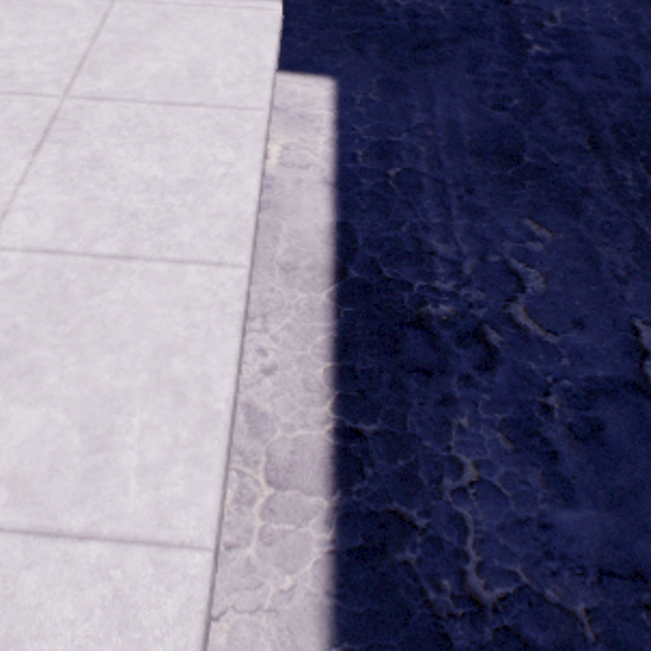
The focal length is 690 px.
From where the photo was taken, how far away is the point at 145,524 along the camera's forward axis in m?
2.48

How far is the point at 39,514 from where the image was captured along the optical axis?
8.05ft

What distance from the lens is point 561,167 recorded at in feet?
15.9

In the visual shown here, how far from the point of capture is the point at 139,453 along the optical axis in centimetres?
262

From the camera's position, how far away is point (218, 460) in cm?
264

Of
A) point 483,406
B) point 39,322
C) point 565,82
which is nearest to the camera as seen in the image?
point 39,322

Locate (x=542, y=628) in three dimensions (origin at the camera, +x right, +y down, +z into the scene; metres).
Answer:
(0.81, 1.12, 3.03)

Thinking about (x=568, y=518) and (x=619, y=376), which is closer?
(x=568, y=518)

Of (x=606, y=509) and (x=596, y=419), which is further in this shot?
(x=596, y=419)

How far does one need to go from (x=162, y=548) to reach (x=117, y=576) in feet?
0.53

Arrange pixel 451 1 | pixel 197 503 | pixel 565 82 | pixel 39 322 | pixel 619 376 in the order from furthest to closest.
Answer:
pixel 451 1 → pixel 565 82 → pixel 619 376 → pixel 39 322 → pixel 197 503

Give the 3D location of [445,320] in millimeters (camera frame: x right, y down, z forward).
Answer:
(627, -61, 3862)

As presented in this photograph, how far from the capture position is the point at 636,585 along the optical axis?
3195 mm

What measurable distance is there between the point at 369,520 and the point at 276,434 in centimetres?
54

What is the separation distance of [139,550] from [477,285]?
2.41 m

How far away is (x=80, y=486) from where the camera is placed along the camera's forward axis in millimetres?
2525

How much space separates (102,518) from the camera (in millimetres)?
2470

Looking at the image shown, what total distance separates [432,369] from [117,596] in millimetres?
1890

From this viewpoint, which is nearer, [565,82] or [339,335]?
[339,335]

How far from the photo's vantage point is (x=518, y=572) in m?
3.14

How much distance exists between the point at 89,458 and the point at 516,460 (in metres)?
1.93

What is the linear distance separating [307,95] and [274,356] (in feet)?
7.62

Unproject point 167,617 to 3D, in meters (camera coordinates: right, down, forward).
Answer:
(-0.51, 0.88, 2.32)
